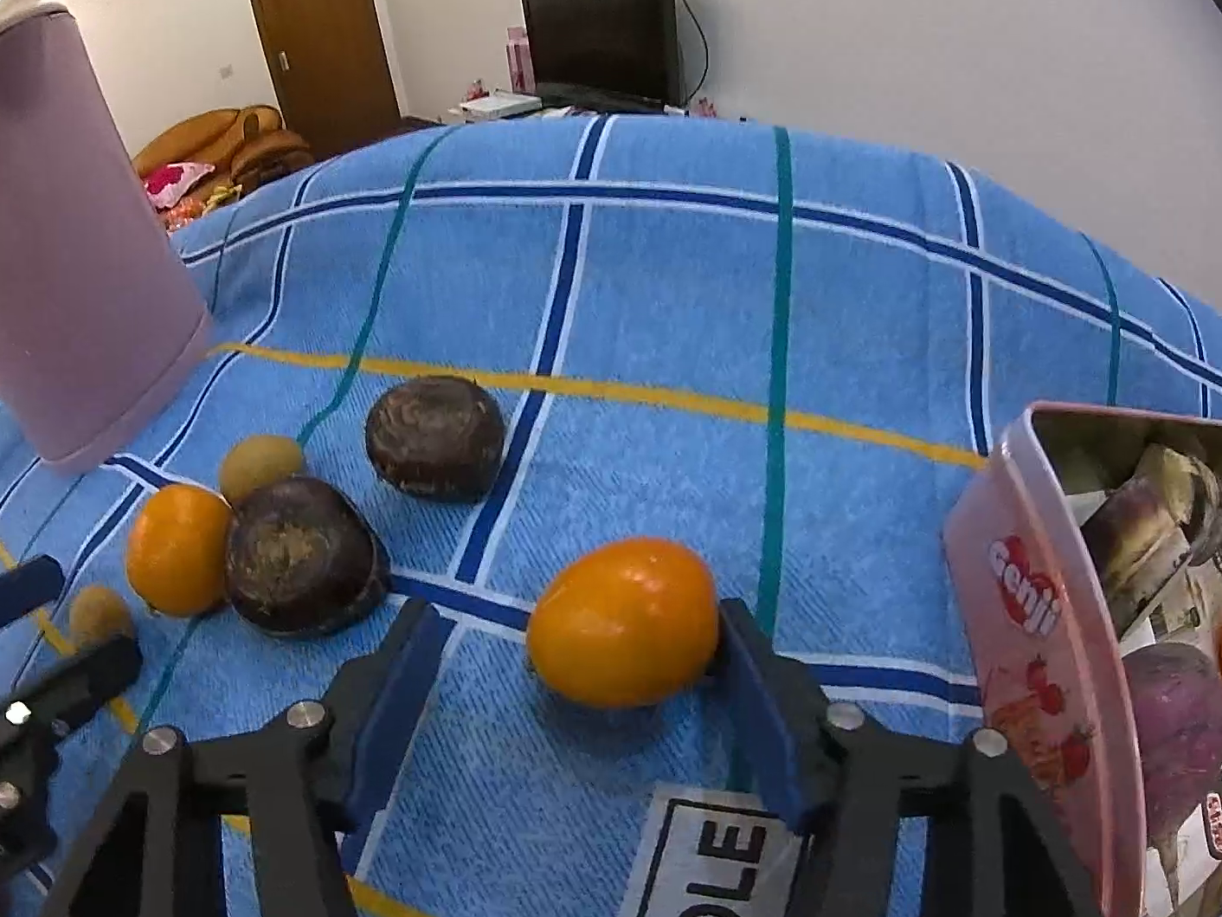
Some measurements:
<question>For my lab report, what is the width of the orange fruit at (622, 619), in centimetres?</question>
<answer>3.9 cm.</answer>
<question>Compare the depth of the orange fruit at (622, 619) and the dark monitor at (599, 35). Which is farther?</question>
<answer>The dark monitor.</answer>
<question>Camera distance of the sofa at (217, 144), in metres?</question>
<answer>2.356 m.</answer>
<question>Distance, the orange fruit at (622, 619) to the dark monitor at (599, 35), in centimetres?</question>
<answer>186.7 cm.</answer>
